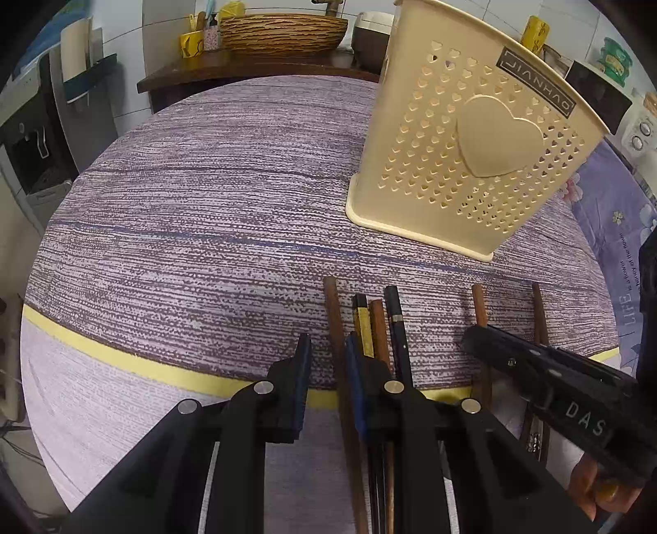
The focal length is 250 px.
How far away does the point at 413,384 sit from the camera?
0.126m

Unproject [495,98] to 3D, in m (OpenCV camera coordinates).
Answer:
(0.080, -0.085, 0.078)

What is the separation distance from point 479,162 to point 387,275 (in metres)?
0.092

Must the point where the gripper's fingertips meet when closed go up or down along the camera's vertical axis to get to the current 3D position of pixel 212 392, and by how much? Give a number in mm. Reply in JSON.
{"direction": "down", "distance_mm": 24}

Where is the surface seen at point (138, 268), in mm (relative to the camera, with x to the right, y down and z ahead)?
(-126, -5, 132)

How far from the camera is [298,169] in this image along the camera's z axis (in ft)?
0.660

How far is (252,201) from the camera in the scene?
17.4 cm

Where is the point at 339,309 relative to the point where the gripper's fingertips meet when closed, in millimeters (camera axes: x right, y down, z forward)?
(6, -15, 12)

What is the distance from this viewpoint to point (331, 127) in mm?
252

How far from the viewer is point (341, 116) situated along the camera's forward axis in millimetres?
274

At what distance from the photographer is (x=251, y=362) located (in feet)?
0.393

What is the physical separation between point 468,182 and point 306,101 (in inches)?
10.71

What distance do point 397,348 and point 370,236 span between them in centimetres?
8.0

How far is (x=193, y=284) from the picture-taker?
13.5 cm

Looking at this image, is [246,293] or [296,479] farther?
[246,293]

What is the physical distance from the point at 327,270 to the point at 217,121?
0.765 ft

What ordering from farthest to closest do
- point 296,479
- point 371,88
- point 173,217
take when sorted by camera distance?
point 371,88 → point 173,217 → point 296,479

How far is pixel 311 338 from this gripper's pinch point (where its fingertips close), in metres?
0.009

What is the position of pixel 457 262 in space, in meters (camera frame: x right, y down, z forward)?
(0.099, -0.010, 0.177)

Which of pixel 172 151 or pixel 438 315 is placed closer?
pixel 438 315

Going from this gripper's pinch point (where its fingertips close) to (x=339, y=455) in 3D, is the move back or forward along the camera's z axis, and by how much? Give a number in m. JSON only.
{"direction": "back", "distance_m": 0.029}

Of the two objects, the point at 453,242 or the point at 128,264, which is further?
the point at 453,242

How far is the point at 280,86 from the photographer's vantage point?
317 mm

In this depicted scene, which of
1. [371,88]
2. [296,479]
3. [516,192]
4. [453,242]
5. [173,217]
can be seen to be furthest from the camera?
[371,88]

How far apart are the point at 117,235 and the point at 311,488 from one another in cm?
21.1

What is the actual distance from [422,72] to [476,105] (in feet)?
0.101

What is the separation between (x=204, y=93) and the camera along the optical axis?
11.16 inches
